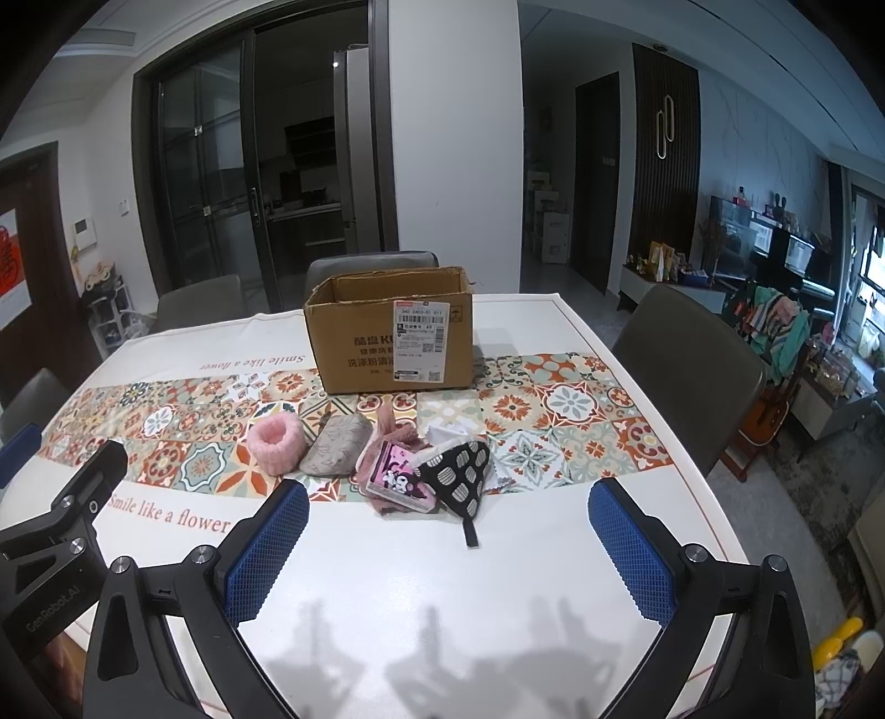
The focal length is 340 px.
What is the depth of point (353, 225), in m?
1.66
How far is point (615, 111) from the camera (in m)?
1.87
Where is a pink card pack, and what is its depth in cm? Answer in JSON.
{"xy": [391, 480], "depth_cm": 32.4}
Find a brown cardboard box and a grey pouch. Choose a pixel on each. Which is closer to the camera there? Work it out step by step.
Brown cardboard box: pixel (348, 313), depth ≈ 43.6 cm
Grey pouch: pixel (333, 455), depth ≈ 37.5 cm
Compare the depths: 37.5 < 43.6
Closer: grey pouch
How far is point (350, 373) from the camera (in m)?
0.49
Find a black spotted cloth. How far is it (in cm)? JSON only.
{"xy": [456, 473], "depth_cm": 32.0}
